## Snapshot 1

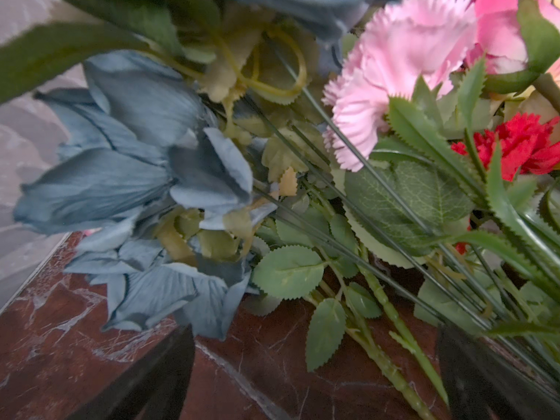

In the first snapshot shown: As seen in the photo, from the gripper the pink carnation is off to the right.
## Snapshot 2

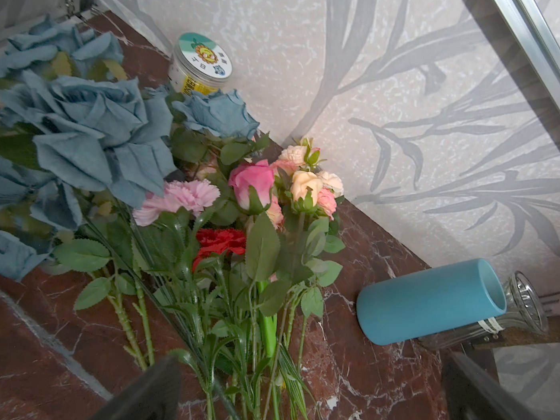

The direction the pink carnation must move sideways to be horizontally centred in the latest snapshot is right.
